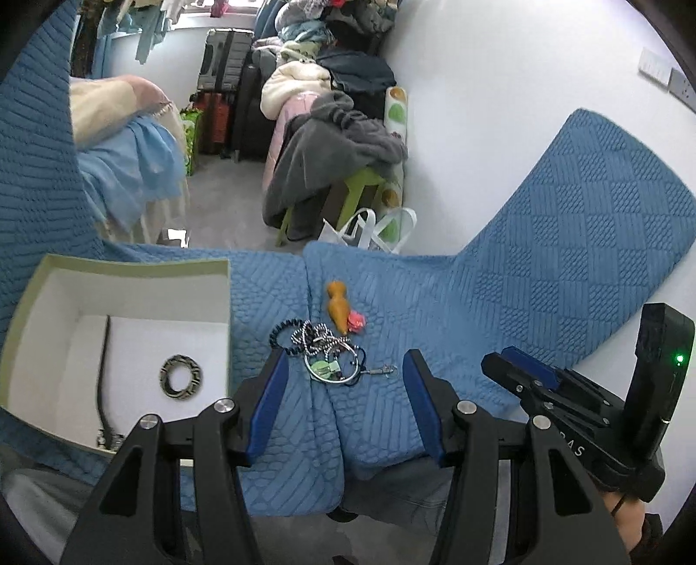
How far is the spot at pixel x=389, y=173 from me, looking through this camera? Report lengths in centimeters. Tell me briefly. Its depth is about 76.8 cm.
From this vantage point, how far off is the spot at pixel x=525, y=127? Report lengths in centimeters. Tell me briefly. It's about 45.6 cm away.
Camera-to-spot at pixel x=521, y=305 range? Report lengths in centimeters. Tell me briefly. Roughly 43.0 cm.
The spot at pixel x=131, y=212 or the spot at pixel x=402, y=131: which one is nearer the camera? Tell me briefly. The spot at pixel x=131, y=212, it seems.
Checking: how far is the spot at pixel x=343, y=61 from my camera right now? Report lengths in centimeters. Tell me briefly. About 88.7 cm from the camera.
